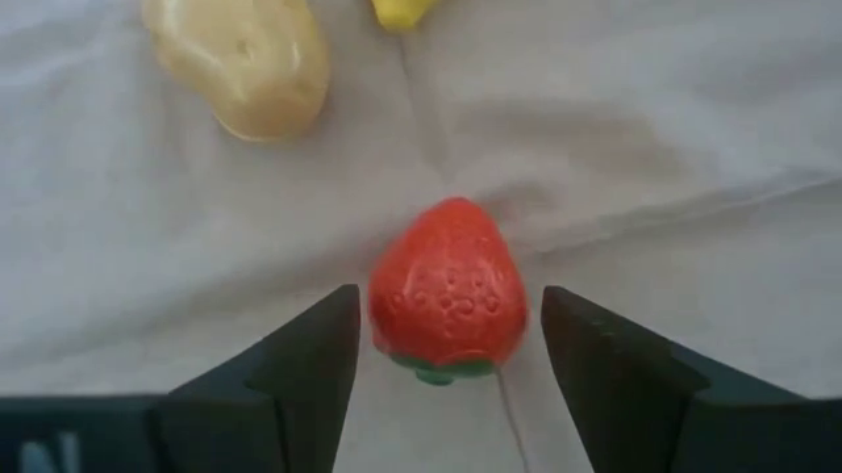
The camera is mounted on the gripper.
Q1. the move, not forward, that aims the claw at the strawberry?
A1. left by 0.3cm, up by 0.5cm

